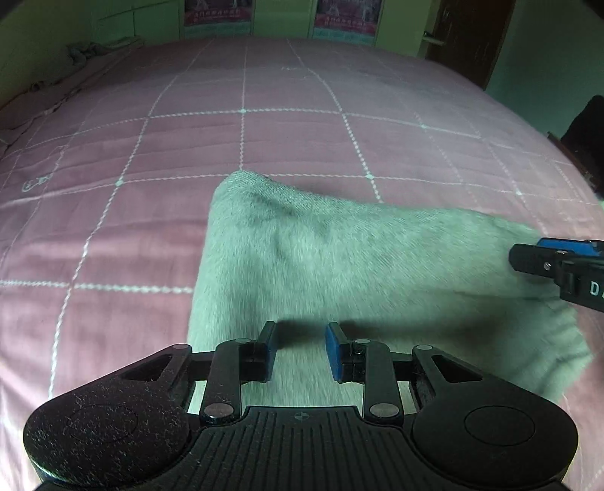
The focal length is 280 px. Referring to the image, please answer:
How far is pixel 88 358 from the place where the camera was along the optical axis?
0.528 feet

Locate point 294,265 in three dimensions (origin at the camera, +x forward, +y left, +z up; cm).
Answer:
(19.0, 0.6, 0.0)

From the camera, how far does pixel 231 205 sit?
208mm

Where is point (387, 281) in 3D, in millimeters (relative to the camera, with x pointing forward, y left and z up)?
(196, -59, -11)

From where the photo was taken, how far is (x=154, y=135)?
336 mm

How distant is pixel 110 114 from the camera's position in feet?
1.243

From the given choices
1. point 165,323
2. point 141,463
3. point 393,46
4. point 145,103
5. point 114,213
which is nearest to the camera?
point 141,463

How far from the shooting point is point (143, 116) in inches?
14.61

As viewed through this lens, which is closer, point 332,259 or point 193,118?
point 332,259

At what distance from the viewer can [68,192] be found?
26.0 cm

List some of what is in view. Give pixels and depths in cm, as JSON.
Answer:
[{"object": "grey-green pants", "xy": [359, 264], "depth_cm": 20.0}, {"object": "pink quilted bed", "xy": [241, 132], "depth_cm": 35.0}]

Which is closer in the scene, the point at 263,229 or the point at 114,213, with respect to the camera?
the point at 263,229

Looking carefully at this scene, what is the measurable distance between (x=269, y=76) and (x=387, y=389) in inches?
24.69

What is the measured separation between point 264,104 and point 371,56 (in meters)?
0.681

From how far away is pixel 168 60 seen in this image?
23.56 inches

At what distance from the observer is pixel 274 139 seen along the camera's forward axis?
0.347 m

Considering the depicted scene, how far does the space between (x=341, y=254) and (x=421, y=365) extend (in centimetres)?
12.8

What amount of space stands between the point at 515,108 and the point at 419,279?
8.528ft
